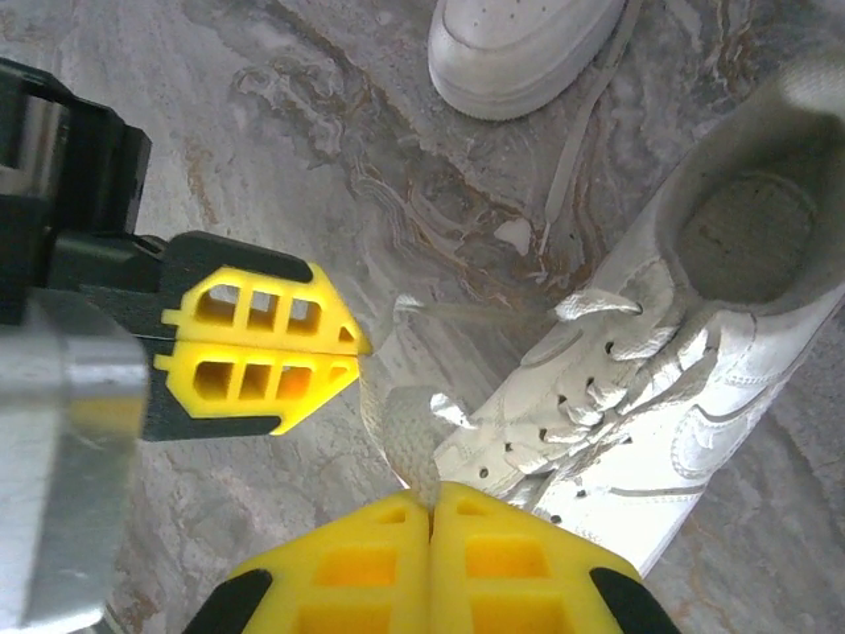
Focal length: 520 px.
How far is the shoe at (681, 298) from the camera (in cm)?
17.8
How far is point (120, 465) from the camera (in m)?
0.07
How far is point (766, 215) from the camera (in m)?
0.23
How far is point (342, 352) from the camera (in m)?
0.16
